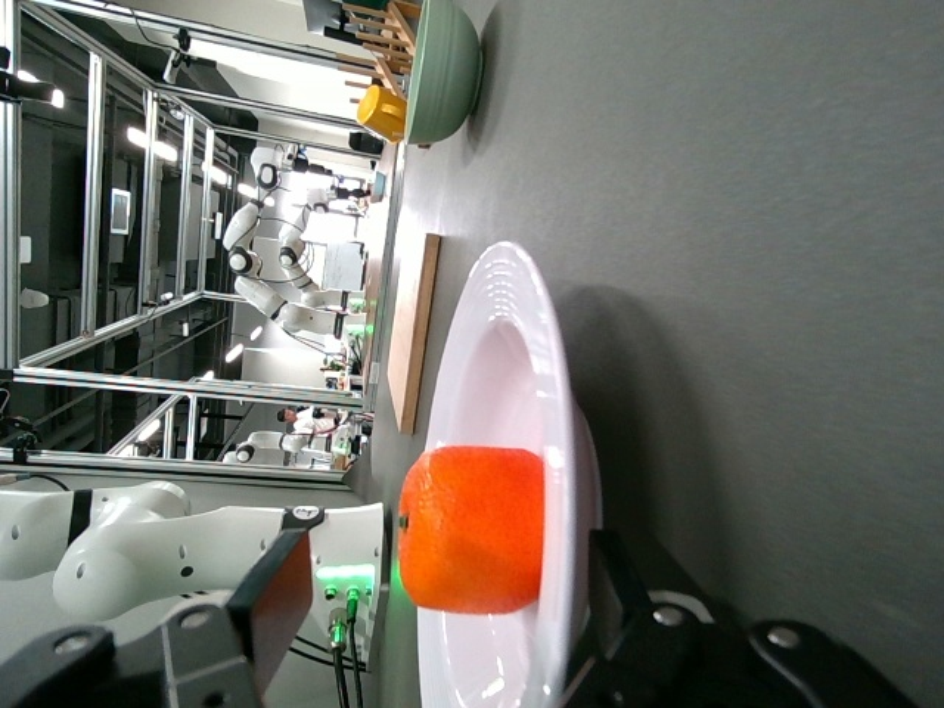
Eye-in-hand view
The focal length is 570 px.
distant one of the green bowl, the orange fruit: The green bowl.
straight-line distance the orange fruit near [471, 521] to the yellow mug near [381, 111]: 84.2 cm.
